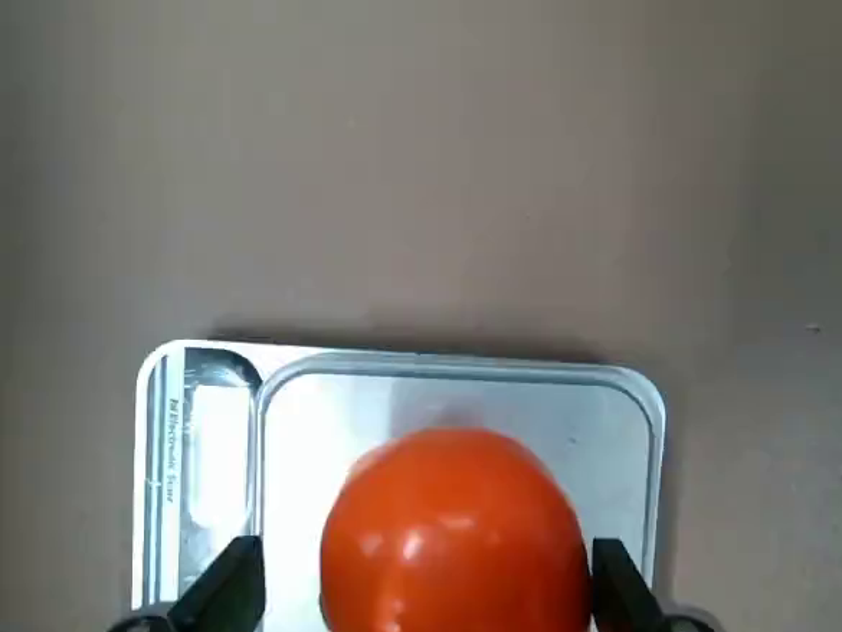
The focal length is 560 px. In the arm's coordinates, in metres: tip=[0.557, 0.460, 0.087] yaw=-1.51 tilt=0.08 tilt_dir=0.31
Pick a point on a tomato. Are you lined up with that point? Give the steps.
Tomato: at (454, 553)
Going straight down, the gripper lands at: (431, 543)
Gap right in the image ≈ 0.008 m
Gap up in the image ≈ 0.011 m
Image right, in the arm's axes = (cos(yaw), sin(yaw)) = (cos(-1.51), sin(-1.51)) = (0.061, -0.998)
Image up, in the arm's axes = (-sin(yaw), cos(yaw)) = (0.998, 0.061)
Move = gap right × image right + gap up × image up = 0.008 × (0.061, -0.998) + 0.011 × (0.998, 0.061) = (0.011, -0.007) m
Target = tip + move = (0.557, 0.460) + (0.011, -0.007) = (0.568, 0.453) m
Length of the move = √(0.011² + (-0.007)²) = 0.013 m
Lined up (within 0.02 m)? 0.013 < 0.02, so yes
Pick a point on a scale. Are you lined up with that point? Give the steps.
Scale: at (608, 432)
Going straight down, the gripper lands at: (431, 543)
Gap right in the image ≈ 0.061 m
Gap up in the image ≈ 0.020 m
Image right, in the arm's axes = (cos(yaw), sin(yaw)) = (cos(-1.51), sin(-1.51)) = (0.061, -0.998)
Image up, in the arm's axes = (-sin(yaw), cos(yaw)) = (0.998, 0.061)
Move = gap right × image right + gap up × image up = 0.061 × (0.061, -0.998) + 0.020 × (0.998, 0.061) = (0.024, -0.060) m
Target = tip + move = (0.557, 0.460) + (0.024, -0.060) = (0.581, 0.400) m
Length of the move = √(0.024² + (-0.060)²) = 0.065 m
Lined up (within 0.02 m)? 0.065 ≥ 0.02, so no
